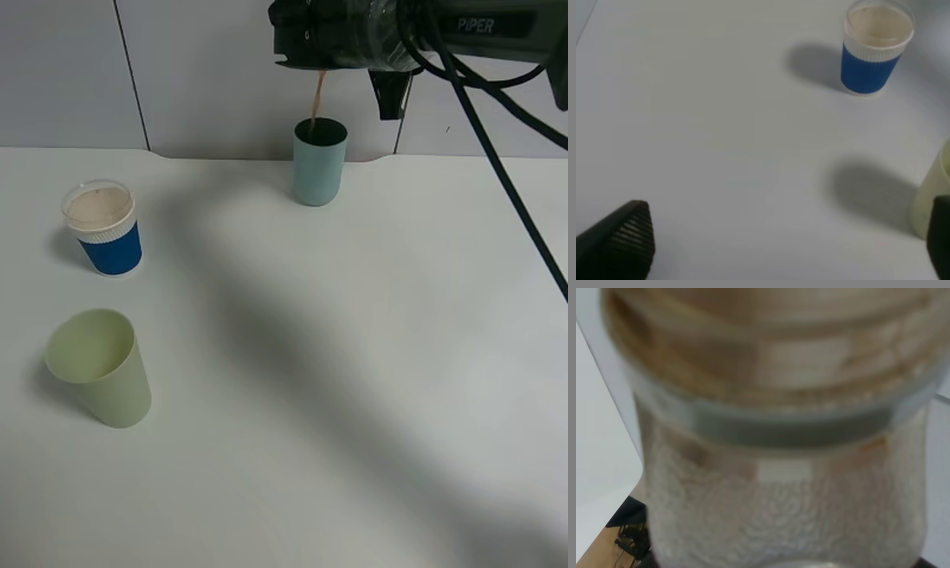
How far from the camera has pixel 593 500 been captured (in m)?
0.396

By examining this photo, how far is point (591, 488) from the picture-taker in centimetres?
38.2

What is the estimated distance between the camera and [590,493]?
0.382 meters

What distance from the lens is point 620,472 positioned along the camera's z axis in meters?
0.423

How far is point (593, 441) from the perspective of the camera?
13.74 inches

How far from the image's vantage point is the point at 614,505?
17.66 inches

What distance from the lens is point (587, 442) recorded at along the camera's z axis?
340 mm
